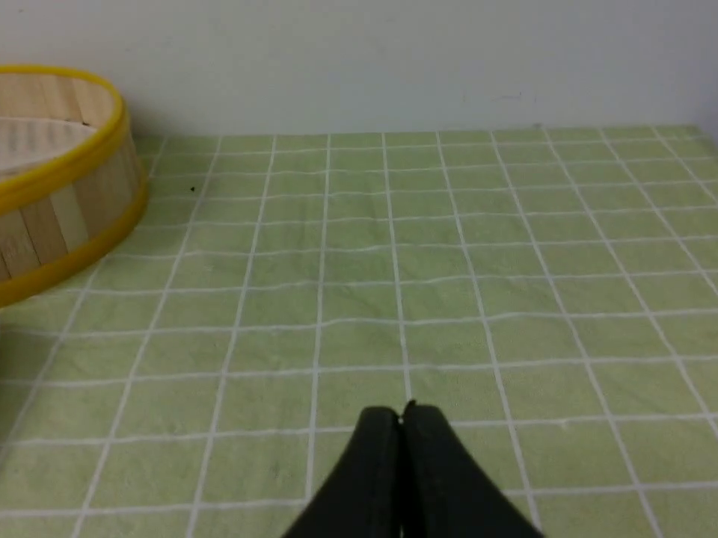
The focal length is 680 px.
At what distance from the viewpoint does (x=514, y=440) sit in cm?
31.2

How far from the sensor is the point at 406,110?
1.992 ft

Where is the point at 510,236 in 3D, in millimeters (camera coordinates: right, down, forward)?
(104, -22, 464)

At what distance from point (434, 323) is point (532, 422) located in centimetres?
8.7

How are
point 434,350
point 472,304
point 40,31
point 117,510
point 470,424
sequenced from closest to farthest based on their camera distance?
point 117,510
point 470,424
point 434,350
point 472,304
point 40,31

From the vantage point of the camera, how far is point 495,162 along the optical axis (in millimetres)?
562

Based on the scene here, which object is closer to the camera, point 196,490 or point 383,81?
point 196,490

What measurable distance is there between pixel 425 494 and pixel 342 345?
290 millimetres

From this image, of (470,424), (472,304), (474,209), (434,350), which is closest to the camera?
(470,424)

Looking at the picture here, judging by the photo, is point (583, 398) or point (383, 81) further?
point (383, 81)

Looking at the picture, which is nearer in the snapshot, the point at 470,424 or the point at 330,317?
the point at 470,424

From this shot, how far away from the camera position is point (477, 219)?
486 millimetres

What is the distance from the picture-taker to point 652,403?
328 mm

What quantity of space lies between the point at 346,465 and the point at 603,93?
0.578m

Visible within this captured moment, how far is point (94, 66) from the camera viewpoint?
1.915 ft

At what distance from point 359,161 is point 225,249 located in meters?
0.165

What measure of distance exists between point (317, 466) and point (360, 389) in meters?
0.052

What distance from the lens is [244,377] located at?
0.356 m

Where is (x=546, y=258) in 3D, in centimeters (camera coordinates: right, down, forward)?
(12.3, -0.7, 44.1)

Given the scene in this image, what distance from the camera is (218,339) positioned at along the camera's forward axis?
0.383 metres

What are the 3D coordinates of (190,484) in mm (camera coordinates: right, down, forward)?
(-74, 95, 299)

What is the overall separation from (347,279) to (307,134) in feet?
0.788

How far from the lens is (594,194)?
20.09 inches
